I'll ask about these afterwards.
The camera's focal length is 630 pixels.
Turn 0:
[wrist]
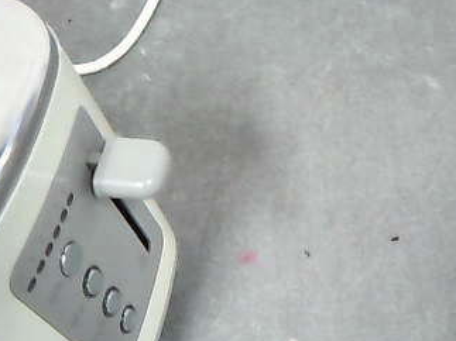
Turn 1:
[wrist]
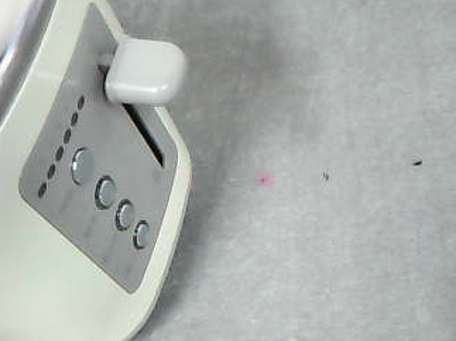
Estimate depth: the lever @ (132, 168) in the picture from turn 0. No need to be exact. 26 cm.
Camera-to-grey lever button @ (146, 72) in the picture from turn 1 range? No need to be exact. 25 cm.
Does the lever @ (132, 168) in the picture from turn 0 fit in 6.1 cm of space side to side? Yes.
